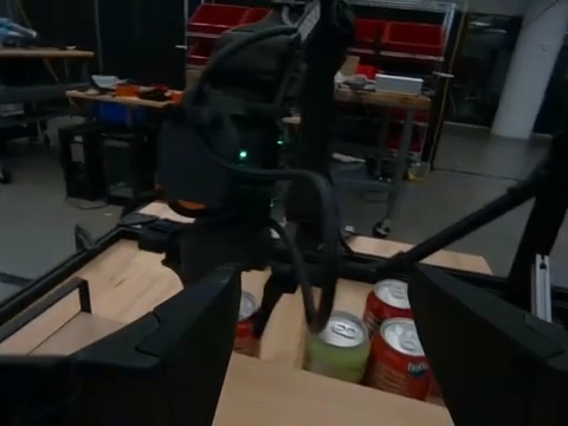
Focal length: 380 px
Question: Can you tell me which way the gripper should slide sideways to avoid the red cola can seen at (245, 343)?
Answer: right

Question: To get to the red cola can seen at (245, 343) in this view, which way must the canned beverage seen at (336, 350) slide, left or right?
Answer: left

